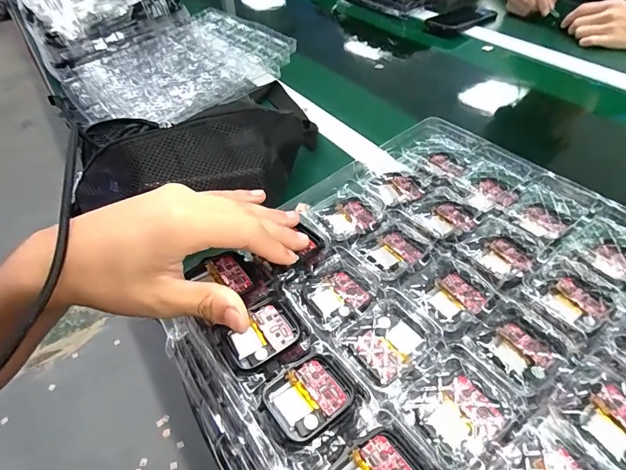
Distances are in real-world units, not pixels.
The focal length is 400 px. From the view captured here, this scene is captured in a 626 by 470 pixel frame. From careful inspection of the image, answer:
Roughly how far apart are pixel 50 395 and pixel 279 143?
1017 mm

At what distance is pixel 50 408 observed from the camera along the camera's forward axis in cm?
100.4

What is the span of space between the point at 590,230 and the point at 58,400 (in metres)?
1.211

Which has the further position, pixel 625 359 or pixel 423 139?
pixel 423 139

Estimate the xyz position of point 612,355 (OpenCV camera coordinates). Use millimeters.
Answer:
(161, 65, 219)

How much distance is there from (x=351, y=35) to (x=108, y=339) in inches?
43.41

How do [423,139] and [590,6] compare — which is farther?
[590,6]

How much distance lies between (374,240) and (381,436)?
0.139 meters

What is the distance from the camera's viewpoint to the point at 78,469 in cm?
92.1

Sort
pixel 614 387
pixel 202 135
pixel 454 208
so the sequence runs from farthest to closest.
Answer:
pixel 202 135
pixel 454 208
pixel 614 387

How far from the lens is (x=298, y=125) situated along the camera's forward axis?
0.494 m

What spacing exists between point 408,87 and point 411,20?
296 mm

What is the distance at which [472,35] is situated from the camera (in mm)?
806

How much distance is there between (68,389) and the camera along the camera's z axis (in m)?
1.034

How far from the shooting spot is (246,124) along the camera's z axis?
44.0 centimetres

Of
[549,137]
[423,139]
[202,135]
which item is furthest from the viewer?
[549,137]

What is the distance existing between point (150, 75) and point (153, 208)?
1.676 ft

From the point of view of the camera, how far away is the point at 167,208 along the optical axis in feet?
0.739

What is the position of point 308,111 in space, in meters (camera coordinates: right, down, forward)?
(-0.008, -0.188, 0.603)

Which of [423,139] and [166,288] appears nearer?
[166,288]

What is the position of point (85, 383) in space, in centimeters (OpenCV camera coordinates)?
(-61.5, 40.1, 105.1)

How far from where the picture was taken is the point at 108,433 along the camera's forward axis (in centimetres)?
97.6

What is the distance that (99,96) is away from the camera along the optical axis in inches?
24.40
